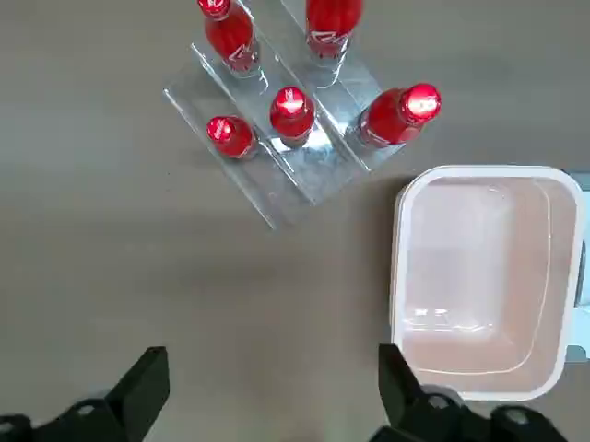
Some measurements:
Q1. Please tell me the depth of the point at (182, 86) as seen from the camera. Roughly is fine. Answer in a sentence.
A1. The point at (182, 86) appears at a camera distance of 23 in.

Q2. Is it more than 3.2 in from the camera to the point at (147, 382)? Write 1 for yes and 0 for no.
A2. 1

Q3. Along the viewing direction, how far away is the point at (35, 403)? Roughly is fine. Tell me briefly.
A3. The scene depth at the point at (35, 403) is 27 in.

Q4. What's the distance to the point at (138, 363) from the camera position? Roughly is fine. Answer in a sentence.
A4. The distance from the camera to the point at (138, 363) comes out to 5 in.

